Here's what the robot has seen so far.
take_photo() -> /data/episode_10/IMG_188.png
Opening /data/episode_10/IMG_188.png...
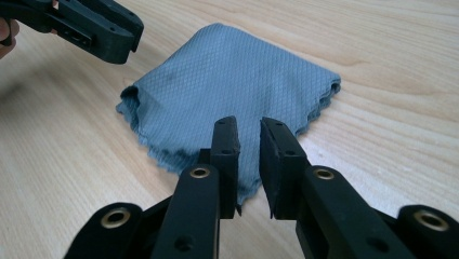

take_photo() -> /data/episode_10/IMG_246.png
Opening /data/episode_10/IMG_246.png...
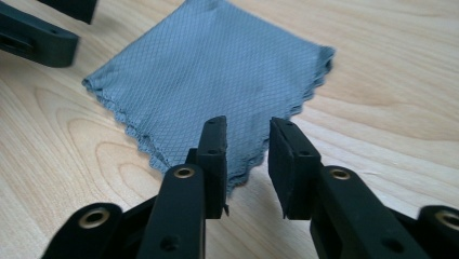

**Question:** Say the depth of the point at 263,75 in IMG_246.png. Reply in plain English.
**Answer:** The camera sees the point at 263,75 in IMG_246.png at a depth of 0.153 metres.

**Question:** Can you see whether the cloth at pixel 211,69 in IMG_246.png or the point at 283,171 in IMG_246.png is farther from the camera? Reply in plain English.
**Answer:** Of the pair the cloth at pixel 211,69 in IMG_246.png and the point at 283,171 in IMG_246.png, the one farther out is the cloth at pixel 211,69 in IMG_246.png.

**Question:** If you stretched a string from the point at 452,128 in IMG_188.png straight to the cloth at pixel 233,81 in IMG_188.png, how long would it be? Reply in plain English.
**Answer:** As the crow flies, the point at 452,128 in IMG_188.png to the cloth at pixel 233,81 in IMG_188.png is 0.141 metres.

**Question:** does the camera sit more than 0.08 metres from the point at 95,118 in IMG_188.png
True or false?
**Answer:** true

